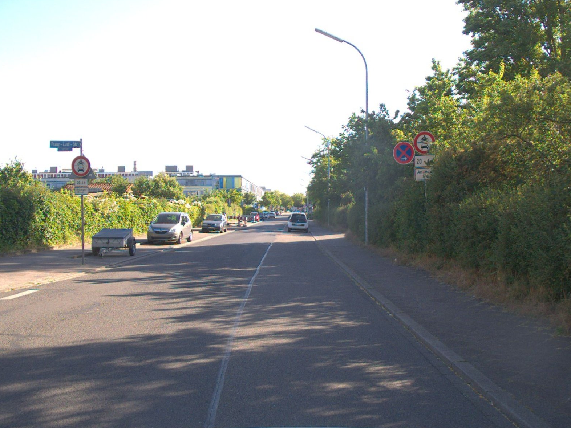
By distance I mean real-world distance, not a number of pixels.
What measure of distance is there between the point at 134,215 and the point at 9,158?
8551 mm

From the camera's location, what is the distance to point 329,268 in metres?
15.5

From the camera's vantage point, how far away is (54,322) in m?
8.23

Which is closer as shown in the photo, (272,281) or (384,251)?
(272,281)

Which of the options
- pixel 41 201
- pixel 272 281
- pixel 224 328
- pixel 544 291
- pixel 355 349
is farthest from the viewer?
pixel 41 201

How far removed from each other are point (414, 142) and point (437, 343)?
9931mm

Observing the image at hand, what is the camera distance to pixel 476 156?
13252 mm

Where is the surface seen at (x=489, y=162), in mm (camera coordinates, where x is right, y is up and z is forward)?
(4538, 1088, 13045)

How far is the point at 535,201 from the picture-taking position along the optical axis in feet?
29.0

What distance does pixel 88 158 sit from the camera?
1739cm

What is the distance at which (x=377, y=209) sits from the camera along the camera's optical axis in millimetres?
22313

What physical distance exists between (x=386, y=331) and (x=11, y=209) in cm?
1638

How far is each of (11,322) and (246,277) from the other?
6.02 metres

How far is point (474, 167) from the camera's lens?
13.7 m

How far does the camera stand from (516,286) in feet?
31.0

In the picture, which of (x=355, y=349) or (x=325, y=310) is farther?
(x=325, y=310)

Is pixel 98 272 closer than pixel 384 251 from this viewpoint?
Yes

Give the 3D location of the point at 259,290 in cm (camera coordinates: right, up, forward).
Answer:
(-51, -142, 1140)

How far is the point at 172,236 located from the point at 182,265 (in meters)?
13.7

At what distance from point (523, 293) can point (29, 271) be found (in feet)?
38.0

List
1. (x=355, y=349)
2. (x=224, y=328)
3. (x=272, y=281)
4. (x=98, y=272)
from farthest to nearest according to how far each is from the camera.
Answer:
(x=98, y=272) → (x=272, y=281) → (x=224, y=328) → (x=355, y=349)

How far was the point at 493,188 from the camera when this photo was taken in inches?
435

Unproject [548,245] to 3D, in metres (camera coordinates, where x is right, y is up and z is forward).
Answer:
(3.76, -0.43, 8.41)
